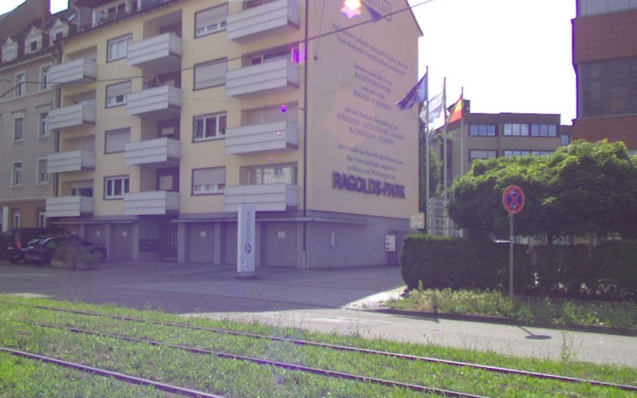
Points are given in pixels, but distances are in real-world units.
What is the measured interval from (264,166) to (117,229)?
11.8 metres

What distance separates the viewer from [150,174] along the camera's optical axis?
35265 mm

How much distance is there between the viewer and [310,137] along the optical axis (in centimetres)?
2820

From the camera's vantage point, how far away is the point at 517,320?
13.2 meters

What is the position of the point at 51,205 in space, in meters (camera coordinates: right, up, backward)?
(-17.23, -0.39, -37.35)

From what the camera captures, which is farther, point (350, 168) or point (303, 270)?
point (350, 168)

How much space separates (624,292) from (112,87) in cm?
3037

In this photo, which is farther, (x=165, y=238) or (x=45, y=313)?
(x=165, y=238)

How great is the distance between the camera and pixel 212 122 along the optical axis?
114ft

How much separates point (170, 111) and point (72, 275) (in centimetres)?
1077

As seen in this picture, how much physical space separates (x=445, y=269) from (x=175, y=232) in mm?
20406

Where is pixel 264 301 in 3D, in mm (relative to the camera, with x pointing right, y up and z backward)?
(-1539, -2787, -16770)

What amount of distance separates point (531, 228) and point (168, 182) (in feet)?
78.0

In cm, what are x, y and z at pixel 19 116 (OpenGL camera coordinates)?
(-2164, 584, -4180)

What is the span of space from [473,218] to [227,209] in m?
14.3

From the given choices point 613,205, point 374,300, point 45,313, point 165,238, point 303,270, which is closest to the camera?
point 45,313

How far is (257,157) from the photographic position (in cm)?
2982

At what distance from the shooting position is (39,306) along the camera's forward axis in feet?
41.3

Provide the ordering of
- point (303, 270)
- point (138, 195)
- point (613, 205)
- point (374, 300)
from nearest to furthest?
point (613, 205) < point (374, 300) < point (303, 270) < point (138, 195)

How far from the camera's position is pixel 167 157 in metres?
32.0

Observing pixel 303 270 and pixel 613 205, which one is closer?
pixel 613 205

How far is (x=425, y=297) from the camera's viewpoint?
15.2 m

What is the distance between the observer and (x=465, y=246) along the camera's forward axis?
1789cm
